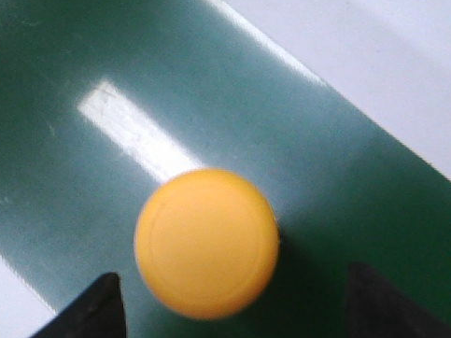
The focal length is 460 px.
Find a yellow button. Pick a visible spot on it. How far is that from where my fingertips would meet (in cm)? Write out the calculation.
Where the fingertips would meet: at (241, 304), depth ≈ 11.7 cm
Yellow button: at (206, 242), depth ≈ 12.0 cm
Ahead = object depth - fingertip depth = 12.0 - 11.7 = 0.3 cm
Right of the fingertips ≈ -0.9 cm
Down from the fingertips ≈ -1.5 cm
Straight-line distance = √(ahead² + right² + down²) = √(0.3² + (-0.9)² + (-1.5)²) = 1.8 cm
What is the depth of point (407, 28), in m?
0.27
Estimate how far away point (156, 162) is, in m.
0.20
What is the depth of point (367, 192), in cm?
19.1
